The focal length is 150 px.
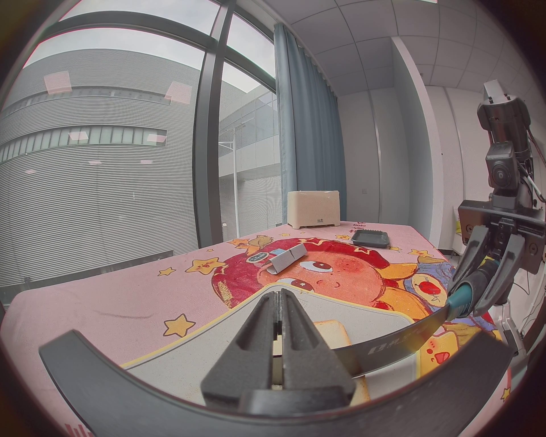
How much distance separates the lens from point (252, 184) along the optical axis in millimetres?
1073

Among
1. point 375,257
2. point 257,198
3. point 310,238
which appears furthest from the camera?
point 257,198

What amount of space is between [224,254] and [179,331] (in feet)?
0.786

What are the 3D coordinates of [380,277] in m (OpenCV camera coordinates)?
(0.181, 0.100, 0.208)

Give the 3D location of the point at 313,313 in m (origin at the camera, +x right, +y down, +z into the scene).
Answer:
(0.047, 0.110, 0.151)

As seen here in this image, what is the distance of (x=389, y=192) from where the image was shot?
7.219 feet

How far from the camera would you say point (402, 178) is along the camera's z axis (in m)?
2.017

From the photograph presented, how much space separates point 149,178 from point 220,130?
50.2 cm

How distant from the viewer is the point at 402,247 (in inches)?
12.55

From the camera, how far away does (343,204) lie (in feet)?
8.236

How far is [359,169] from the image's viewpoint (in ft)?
8.036

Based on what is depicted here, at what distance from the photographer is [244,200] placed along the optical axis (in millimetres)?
1029

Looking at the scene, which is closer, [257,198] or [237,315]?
[237,315]

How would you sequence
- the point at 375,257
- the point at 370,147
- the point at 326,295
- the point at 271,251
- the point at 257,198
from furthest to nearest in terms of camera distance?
1. the point at 370,147
2. the point at 257,198
3. the point at 271,251
4. the point at 375,257
5. the point at 326,295

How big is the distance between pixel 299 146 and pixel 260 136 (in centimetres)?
31.4

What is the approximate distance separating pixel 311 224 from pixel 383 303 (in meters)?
0.490

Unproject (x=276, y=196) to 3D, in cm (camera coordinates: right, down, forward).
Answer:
(3.1, -18.8, 127.3)

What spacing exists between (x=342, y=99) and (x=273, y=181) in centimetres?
269.6

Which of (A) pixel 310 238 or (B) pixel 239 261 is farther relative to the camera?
(A) pixel 310 238

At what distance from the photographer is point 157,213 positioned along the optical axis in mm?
618

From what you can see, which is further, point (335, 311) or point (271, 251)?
point (271, 251)

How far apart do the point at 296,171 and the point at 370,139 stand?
2235 mm

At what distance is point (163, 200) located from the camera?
0.638m
